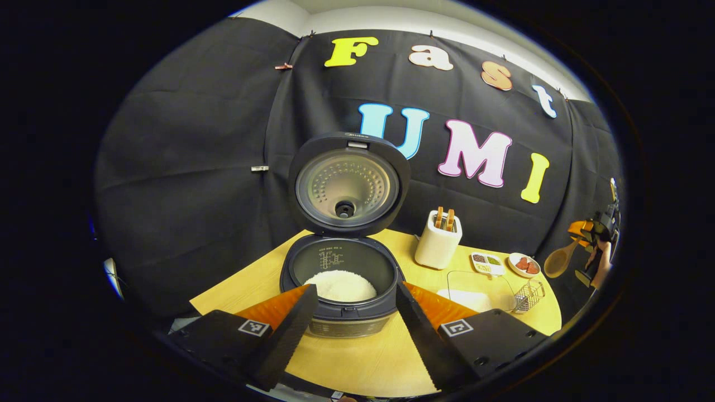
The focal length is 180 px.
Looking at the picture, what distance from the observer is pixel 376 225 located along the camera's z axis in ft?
1.327

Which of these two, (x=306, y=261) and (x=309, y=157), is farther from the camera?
(x=306, y=261)

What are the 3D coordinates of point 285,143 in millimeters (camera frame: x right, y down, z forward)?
(-395, -388, 877)

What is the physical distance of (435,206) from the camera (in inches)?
30.31

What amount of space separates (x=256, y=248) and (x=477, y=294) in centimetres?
111.2

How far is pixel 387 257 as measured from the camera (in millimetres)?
358

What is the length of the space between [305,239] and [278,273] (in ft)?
0.614

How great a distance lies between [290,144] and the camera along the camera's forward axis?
880 millimetres

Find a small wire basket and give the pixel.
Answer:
(529, 294)

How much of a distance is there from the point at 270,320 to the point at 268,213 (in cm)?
100.8

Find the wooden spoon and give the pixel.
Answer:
(558, 259)

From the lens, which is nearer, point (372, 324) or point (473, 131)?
point (372, 324)

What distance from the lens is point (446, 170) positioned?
0.721 m

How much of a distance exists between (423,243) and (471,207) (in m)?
0.369

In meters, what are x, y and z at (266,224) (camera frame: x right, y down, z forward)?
(-0.554, 0.132, 0.990)

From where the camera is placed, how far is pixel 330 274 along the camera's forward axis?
41.7cm

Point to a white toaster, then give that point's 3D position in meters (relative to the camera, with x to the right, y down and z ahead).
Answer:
[439, 241], at (0.262, 0.131, 0.518)

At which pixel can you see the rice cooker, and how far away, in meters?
[342,262], 0.433 meters

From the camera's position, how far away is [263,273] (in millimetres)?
436

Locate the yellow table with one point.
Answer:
(357, 362)

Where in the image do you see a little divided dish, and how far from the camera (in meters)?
(487, 262), 0.558 meters

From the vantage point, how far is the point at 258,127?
0.757 m
